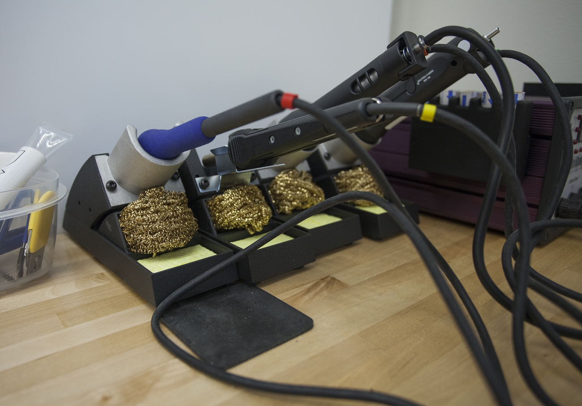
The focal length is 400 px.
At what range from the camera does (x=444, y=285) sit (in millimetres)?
272

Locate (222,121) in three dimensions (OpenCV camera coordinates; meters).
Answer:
(-0.06, -0.07, 0.35)

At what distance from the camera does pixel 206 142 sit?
42 cm

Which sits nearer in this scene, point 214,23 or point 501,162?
point 501,162

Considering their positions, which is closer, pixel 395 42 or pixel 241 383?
pixel 241 383

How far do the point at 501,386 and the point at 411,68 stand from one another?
33 cm

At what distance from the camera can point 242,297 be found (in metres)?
0.45

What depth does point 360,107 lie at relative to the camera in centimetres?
33

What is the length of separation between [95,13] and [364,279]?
56 centimetres

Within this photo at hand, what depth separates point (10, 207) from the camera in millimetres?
448

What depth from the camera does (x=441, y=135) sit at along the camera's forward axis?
0.65 meters

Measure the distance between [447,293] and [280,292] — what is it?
24cm

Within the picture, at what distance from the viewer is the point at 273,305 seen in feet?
1.41

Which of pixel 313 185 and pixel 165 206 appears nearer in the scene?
pixel 165 206

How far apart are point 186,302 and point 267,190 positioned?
0.23m

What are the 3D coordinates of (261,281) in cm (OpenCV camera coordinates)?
(-4, 10, 49)

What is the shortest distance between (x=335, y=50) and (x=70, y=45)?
528 millimetres

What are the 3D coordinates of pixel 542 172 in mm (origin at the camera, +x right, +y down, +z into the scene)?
(361, -44, 573)

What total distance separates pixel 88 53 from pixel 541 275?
685mm

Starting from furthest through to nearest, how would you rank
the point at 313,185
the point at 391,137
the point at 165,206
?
1. the point at 391,137
2. the point at 313,185
3. the point at 165,206

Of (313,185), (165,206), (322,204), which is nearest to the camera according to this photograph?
(322,204)

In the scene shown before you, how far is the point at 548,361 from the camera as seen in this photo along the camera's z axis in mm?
340

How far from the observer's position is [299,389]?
0.97 ft
